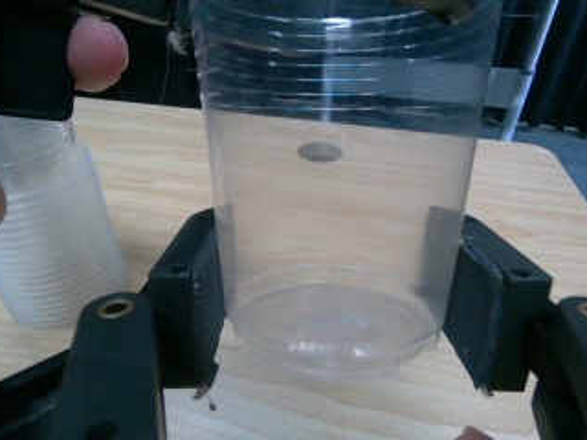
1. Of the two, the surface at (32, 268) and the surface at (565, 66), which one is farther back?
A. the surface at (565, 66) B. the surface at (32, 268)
A
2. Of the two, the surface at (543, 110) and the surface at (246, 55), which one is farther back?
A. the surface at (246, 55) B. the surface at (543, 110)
B
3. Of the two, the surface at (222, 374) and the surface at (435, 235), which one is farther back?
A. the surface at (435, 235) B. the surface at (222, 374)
B
